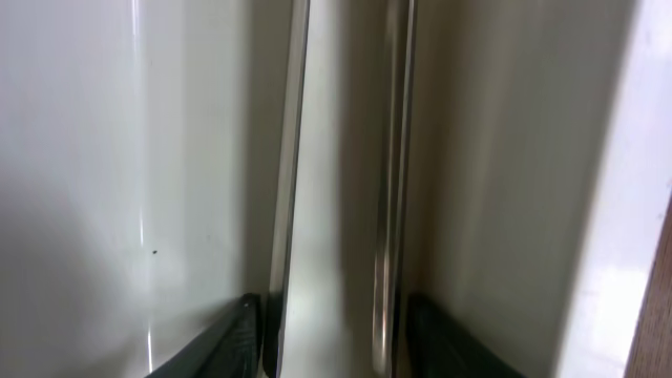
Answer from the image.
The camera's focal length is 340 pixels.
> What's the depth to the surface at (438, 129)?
3.5 inches
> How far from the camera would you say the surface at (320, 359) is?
4.1 inches
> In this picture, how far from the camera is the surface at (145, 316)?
3.5 inches
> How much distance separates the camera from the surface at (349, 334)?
4.0 inches
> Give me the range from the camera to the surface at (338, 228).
3.7 inches
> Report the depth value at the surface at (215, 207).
3.4 inches
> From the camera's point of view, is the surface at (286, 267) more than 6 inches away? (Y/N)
N
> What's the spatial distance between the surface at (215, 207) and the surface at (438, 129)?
2.4 inches
